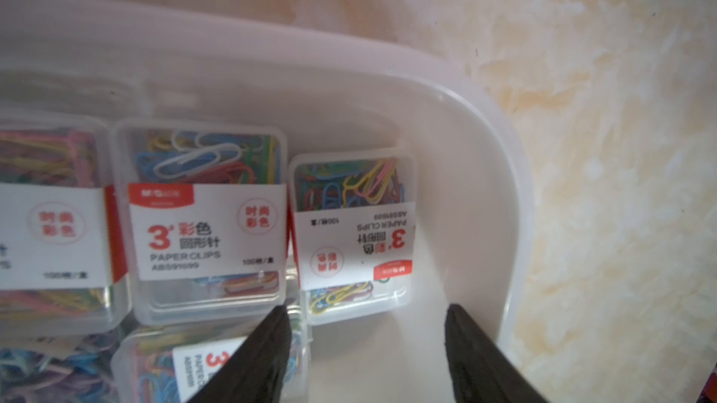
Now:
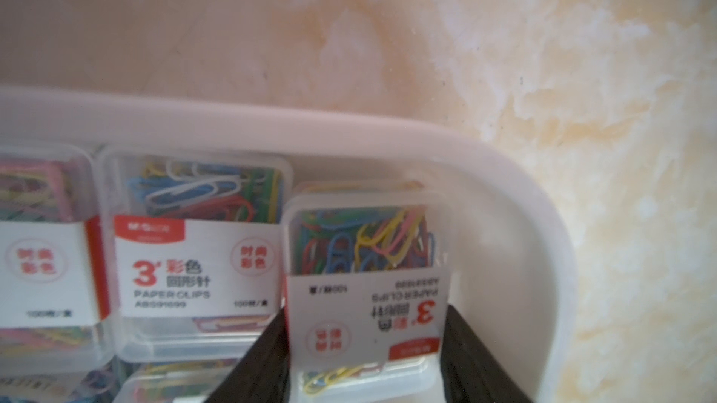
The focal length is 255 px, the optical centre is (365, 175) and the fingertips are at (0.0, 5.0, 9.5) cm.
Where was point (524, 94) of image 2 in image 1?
[479, 65]
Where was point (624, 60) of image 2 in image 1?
[565, 34]
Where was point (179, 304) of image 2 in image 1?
[192, 264]
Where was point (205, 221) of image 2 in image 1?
[212, 184]
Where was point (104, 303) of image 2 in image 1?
[117, 266]
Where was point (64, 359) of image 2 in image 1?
[75, 323]
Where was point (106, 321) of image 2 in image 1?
[118, 284]
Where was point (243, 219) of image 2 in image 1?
[246, 182]
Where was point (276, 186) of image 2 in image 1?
[273, 153]
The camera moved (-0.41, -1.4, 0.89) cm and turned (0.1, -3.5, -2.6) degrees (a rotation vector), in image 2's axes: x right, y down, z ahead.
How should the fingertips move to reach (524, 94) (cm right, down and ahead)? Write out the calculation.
Same point in image 1: (479, 65)
Lens distortion: small, but non-square pixels can throw off triangulation
Depth ≈ 11.0 cm
Right of the camera ≈ 6.8 cm
Down from the camera ≈ -3.2 cm
From the fingertips = (right, down, depth) - fingertips = (6.8, -3.2, 11.0) - (0.0, 5.0, 9.5) = (6.8, -8.2, 1.5) cm
Would the fingertips close on that exact spot? no
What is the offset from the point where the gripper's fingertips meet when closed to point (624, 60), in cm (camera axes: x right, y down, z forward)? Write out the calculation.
Same point in image 1: (565, 34)
Lens distortion: small
Without the rotation = (565, 34) rotated by (-0.1, 3.5, 2.6) degrees = (598, 37)
Parallax in x = 598 - 624 = -26 px
Pixels from centre = 598 - 365 = 233 px
Depth = (focal length * move right - pixels from centre * move ahead) / parallax = (255 * (-0.41) - 233 * 0.89) / (-26) = (-104.55 - 207.37) / (-26) = -311.92 / (-26) = 12.0 cm
Right of the camera ≈ 12.2 cm
Down from the camera ≈ -5.1 cm
From the fingertips = (right, down, depth) - fingertips = (12.2, -5.1, 12.0) - (0.0, 5.0, 9.5) = (12.2, -10.1, 2.5) cm
Would the fingertips close on that exact spot? no
